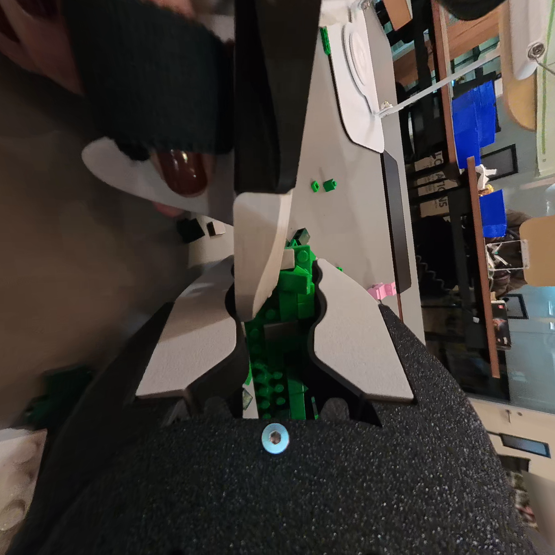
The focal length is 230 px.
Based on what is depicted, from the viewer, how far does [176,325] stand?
0.082 metres

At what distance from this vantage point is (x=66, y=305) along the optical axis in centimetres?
8.5

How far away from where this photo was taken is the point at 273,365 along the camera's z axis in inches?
4.07

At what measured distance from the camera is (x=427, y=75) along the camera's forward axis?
136.4cm

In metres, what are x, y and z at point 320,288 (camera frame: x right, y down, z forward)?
(0.018, 0.005, 0.101)

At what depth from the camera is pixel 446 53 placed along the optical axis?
1377 mm

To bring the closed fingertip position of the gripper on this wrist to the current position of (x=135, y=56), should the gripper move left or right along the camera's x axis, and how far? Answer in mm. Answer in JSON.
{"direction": "left", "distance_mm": 27}

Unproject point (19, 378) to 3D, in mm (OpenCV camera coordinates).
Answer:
(-83, 33, 75)

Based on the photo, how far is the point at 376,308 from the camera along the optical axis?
0.295ft

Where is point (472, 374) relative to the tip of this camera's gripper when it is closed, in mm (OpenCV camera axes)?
(2693, 1353, 3073)

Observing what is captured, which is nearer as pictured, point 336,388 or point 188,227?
point 336,388

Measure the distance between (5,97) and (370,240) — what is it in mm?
333

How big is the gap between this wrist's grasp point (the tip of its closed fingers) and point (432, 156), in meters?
2.227

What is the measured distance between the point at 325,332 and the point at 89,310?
8.9 cm

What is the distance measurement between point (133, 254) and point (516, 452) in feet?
15.617

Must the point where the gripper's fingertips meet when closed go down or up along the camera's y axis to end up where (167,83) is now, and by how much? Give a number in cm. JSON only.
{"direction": "up", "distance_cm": 2.9}

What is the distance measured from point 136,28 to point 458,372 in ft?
14.568

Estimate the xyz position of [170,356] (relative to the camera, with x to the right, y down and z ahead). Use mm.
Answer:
(-32, 24, 71)

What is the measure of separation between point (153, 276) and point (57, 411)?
0.057 meters

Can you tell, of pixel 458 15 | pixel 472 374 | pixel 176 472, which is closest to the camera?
pixel 176 472

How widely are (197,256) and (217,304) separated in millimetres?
46

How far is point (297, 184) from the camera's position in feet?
0.664

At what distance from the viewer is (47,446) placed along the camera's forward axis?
0.075 metres

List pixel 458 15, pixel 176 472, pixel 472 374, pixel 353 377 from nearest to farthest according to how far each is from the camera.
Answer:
pixel 176 472 < pixel 353 377 < pixel 458 15 < pixel 472 374

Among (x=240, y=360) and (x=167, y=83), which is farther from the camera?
(x=240, y=360)

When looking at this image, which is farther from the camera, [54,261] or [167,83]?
[54,261]

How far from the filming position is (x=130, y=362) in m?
0.069
